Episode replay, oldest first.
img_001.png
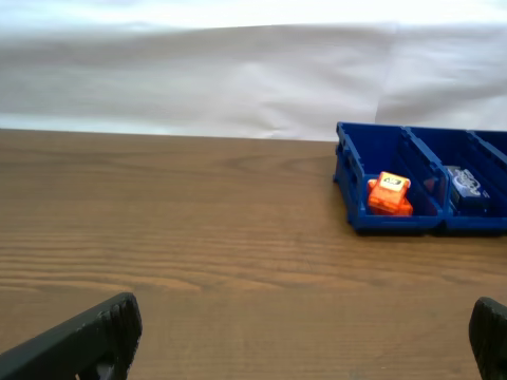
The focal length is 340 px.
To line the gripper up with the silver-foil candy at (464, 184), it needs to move 18.9 cm to the right.
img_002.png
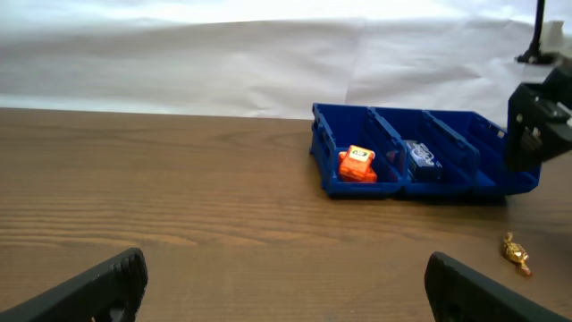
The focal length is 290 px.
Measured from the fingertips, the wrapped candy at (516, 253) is 35.6 cm away.
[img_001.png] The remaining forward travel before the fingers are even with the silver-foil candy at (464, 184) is 33.2 cm.
